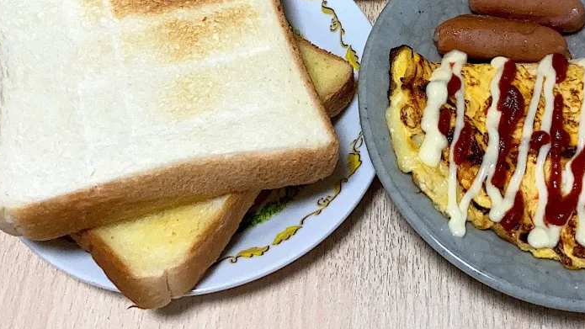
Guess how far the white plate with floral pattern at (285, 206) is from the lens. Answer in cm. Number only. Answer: 36.8
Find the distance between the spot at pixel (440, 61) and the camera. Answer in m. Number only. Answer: 0.388
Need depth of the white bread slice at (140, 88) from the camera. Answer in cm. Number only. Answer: 36.5
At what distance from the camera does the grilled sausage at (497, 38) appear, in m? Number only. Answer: 0.382
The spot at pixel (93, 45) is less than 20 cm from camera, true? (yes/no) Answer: No
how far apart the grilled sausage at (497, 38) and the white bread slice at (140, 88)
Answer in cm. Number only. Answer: 14.2
